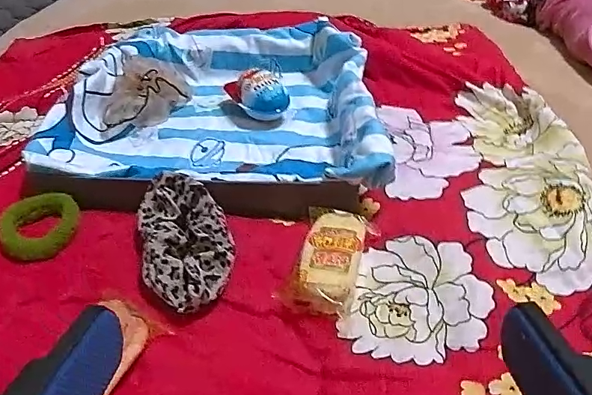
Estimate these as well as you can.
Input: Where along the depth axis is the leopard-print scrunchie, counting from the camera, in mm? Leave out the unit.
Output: 311
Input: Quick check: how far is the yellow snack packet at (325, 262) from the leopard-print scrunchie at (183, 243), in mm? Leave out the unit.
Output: 100
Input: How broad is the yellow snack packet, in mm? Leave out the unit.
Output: 40
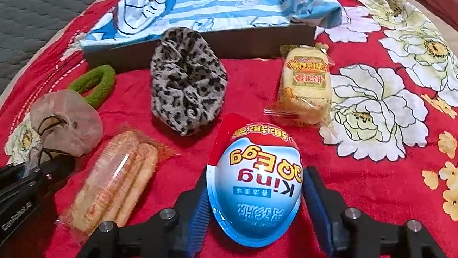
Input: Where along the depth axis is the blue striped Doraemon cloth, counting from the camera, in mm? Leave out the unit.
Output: 312
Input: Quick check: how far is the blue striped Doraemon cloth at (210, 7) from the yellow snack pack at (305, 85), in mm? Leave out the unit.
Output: 243
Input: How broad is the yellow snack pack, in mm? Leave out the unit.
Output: 43
